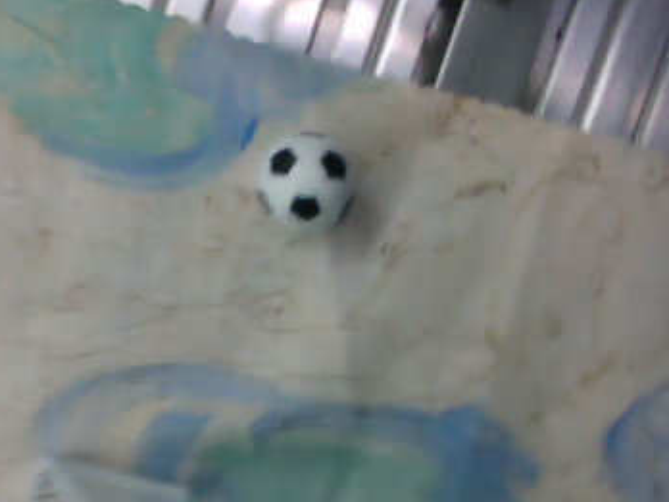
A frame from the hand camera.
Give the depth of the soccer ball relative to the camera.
Approx. 11.4 inches
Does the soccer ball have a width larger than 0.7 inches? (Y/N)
Y
